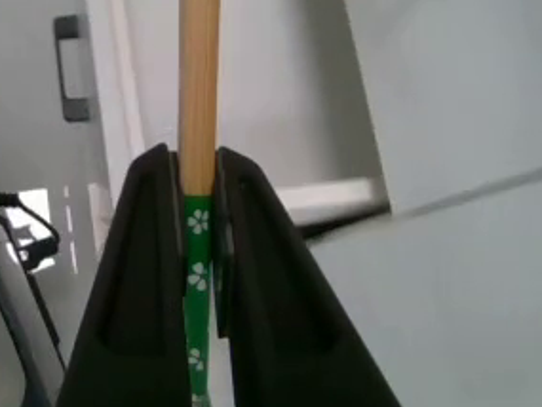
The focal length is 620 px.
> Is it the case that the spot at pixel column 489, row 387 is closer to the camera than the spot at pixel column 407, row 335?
yes
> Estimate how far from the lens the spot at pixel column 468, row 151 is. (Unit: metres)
0.424 m
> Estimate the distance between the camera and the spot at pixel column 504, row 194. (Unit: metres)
0.396 m
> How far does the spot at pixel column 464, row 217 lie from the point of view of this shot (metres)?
0.434 m
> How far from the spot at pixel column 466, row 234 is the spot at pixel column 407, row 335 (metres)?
0.120 m
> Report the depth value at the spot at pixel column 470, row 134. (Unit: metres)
0.421 m
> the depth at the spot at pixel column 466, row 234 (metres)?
0.434 m
